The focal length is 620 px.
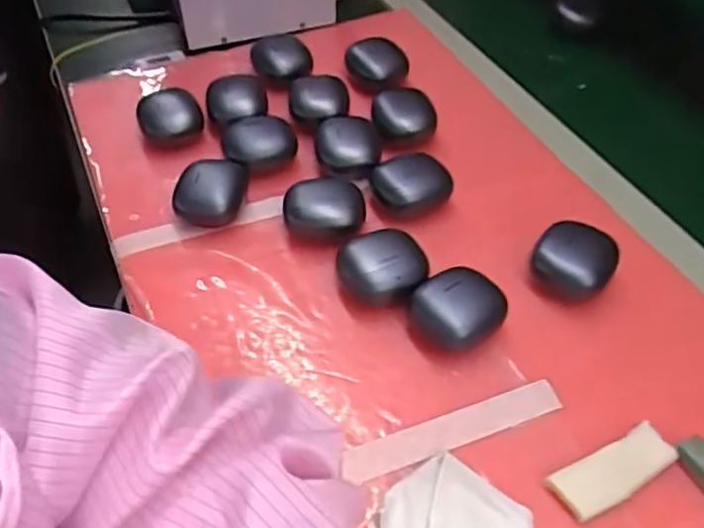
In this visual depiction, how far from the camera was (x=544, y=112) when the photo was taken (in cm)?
51.1

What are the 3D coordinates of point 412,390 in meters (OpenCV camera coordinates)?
(0.035, 0.074, 0.363)

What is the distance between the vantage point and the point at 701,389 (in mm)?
364

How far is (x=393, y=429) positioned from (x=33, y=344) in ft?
0.64

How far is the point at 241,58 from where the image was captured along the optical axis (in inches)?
23.52

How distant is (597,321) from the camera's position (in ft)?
1.29

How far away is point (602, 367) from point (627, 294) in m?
0.06

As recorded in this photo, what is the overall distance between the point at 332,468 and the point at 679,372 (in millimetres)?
229

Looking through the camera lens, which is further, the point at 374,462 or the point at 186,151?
the point at 186,151

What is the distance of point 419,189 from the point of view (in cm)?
44.6

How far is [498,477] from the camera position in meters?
0.33

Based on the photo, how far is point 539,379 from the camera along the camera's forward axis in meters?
0.37

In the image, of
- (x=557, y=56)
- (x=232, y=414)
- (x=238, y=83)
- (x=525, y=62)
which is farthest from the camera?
(x=525, y=62)

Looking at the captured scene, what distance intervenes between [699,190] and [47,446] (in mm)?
1658

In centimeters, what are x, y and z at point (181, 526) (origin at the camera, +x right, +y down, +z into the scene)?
(-6.2, 9.6, 22.3)

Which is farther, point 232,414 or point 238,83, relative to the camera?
point 238,83

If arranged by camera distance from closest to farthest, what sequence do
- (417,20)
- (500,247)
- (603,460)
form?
(603,460) → (500,247) → (417,20)

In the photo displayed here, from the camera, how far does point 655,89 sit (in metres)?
1.44

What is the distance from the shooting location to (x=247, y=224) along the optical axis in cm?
45.3

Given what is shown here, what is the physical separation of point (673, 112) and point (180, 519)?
155.3cm

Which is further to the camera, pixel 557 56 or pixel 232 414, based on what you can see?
pixel 557 56

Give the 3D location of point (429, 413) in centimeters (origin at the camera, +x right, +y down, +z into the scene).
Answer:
(4.4, 8.6, 35.6)

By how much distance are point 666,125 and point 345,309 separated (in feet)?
4.52
